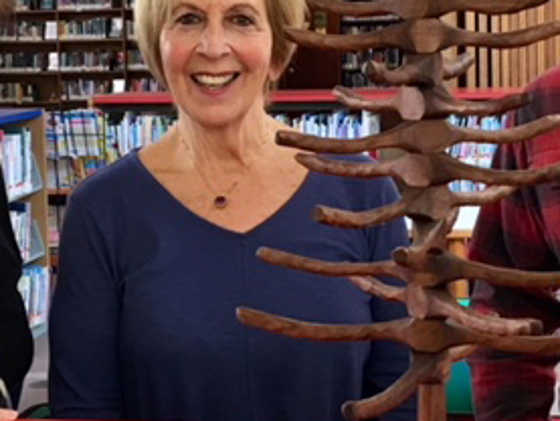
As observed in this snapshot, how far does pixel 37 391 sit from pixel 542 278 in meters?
6.47

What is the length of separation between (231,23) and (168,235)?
367 mm

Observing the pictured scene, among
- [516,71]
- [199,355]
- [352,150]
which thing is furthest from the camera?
[516,71]

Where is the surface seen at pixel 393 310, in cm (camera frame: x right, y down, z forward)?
(18, 16, 205)

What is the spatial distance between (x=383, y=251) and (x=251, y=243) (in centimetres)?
22

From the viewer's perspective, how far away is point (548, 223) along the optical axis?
191cm

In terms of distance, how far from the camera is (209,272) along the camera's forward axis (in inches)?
80.9

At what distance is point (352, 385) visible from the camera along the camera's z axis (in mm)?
2092

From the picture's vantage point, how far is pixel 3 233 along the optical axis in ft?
7.45

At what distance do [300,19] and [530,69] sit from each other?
9.44 metres

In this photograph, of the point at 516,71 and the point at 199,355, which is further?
the point at 516,71

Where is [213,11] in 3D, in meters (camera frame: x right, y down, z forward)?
(-0.11, -0.33, 2.08)

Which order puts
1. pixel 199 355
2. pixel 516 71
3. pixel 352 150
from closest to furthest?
pixel 352 150, pixel 199 355, pixel 516 71

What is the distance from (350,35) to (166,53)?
1070 mm

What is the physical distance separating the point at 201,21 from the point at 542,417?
856mm

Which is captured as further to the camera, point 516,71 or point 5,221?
point 516,71

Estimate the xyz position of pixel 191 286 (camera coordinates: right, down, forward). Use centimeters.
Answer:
(-14, 12, 205)

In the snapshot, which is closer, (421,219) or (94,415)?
(421,219)

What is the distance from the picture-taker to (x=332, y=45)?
1117 millimetres

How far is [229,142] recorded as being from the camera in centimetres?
216

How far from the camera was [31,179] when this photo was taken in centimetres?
791

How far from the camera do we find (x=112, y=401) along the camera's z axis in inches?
80.7

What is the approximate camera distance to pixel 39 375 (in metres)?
7.69
